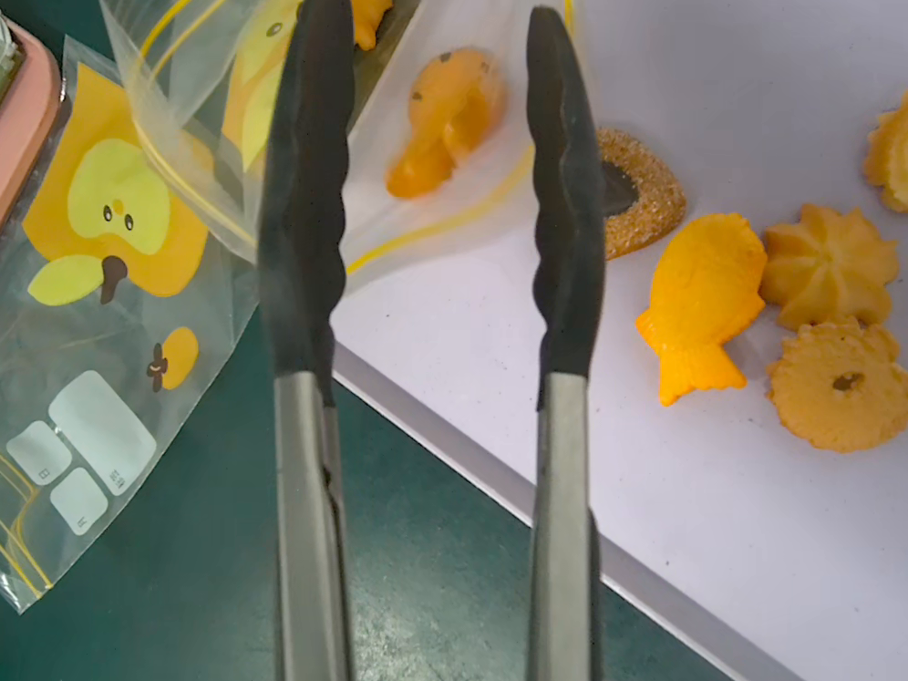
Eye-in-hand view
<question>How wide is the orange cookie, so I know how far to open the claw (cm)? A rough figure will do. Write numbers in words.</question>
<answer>Three centimetres</answer>
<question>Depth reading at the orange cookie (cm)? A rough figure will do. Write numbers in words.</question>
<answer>Twenty-six centimetres</answer>
